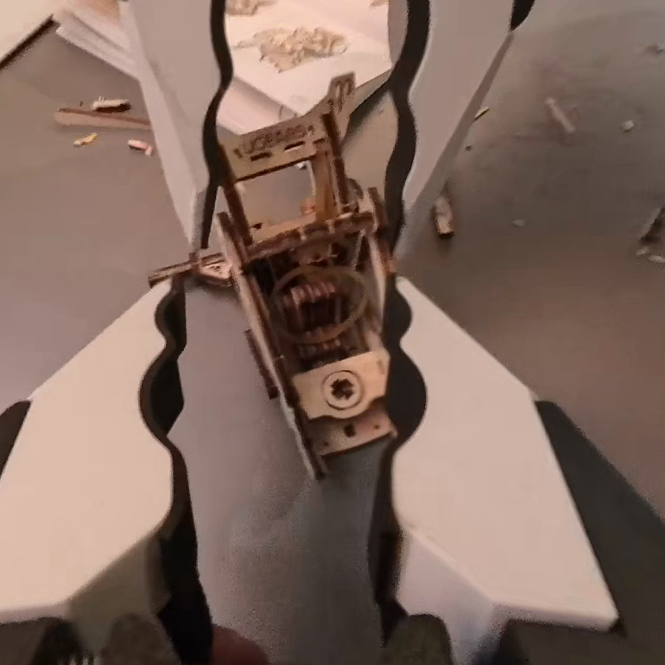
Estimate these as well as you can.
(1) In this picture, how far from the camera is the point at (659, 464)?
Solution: roughly 18.4 cm
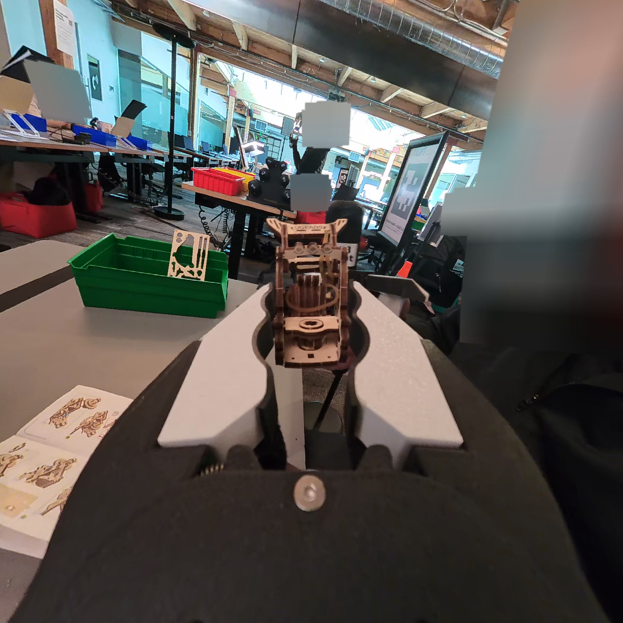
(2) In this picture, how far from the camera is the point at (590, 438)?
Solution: roughly 22.2 cm
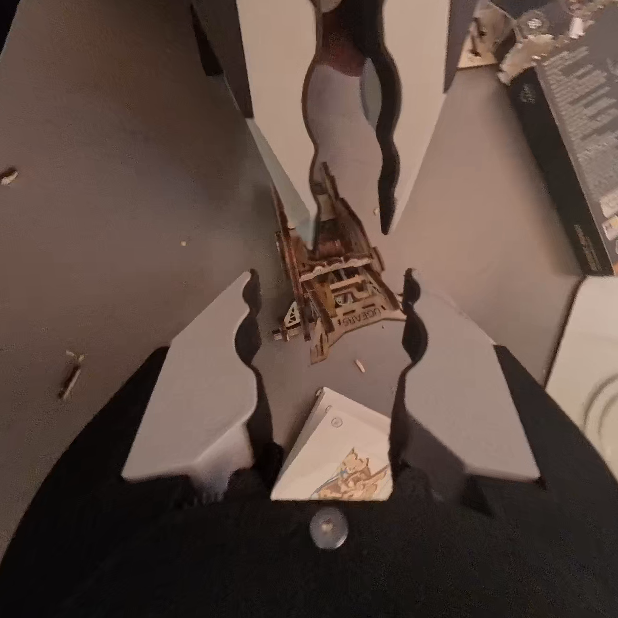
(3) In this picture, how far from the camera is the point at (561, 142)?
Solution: roughly 20.2 cm
